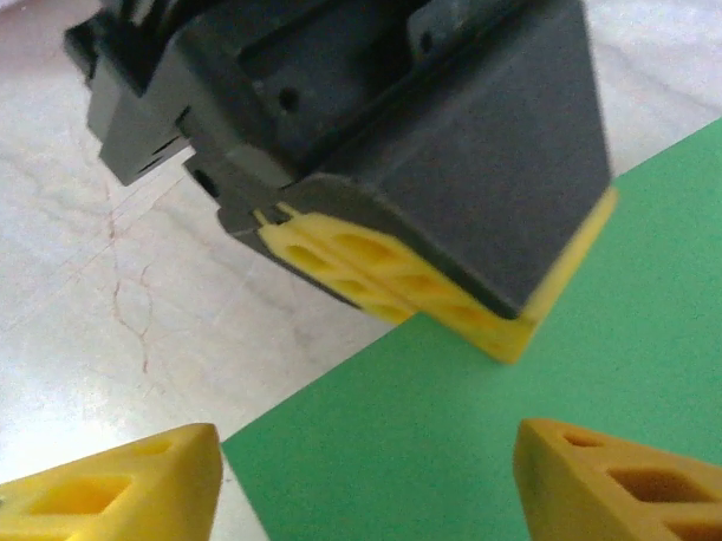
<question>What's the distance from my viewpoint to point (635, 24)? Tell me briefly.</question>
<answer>Relative to the camera, point (635, 24) sits at a depth of 8.1 in.</answer>
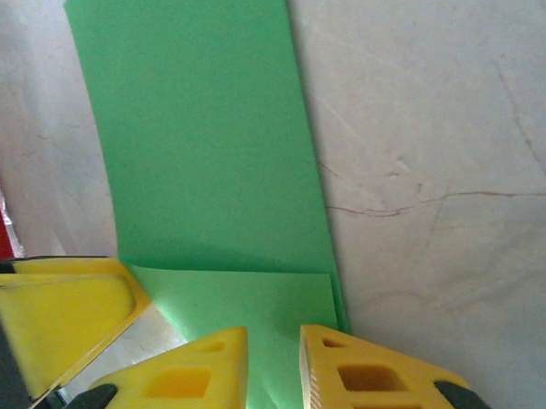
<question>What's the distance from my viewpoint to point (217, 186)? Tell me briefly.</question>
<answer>Relative to the camera, point (217, 186) sits at a depth of 4.3 in.</answer>
